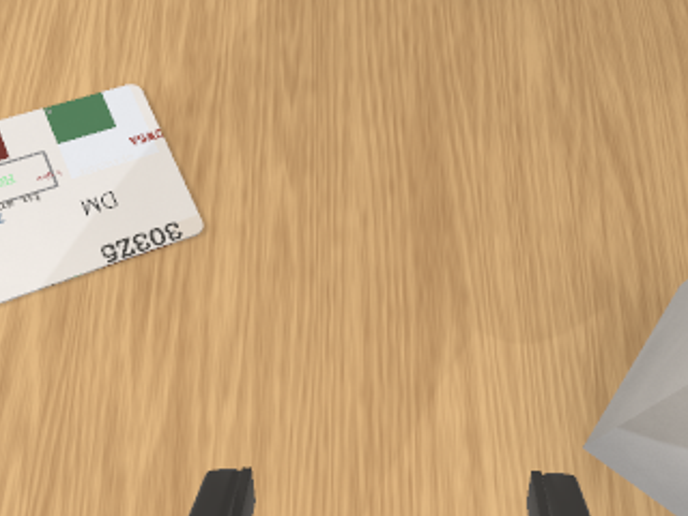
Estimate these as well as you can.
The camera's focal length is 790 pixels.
distance from camera to the card at pixel <5, 209>:
22.0 centimetres
the point at <588, 162> minus the point at <87, 405> depth:
4.8 centimetres
depth to the point at <125, 117>:
23.7 centimetres
the point at <138, 82> depth:
24.4 centimetres
